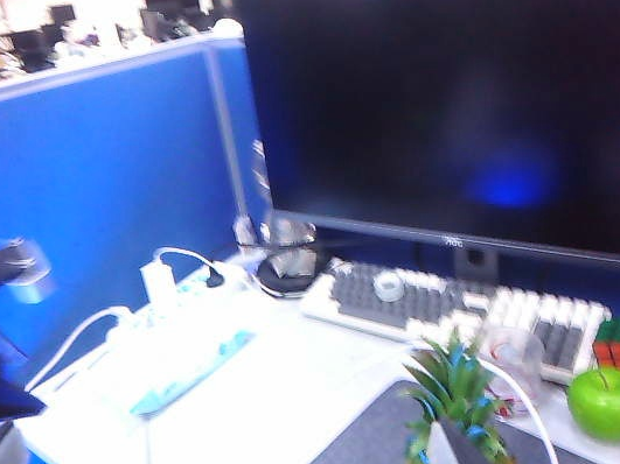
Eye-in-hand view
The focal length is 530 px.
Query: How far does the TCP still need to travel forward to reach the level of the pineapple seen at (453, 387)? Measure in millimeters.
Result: 250
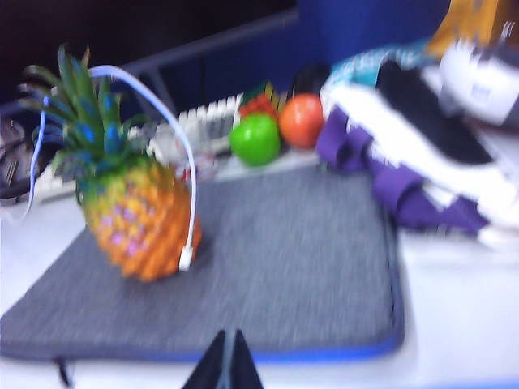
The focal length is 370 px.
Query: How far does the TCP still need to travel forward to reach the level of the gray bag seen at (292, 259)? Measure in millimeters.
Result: 196
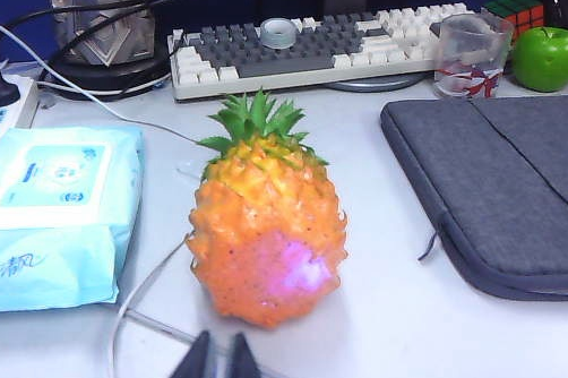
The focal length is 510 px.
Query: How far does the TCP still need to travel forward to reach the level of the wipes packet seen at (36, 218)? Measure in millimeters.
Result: 208
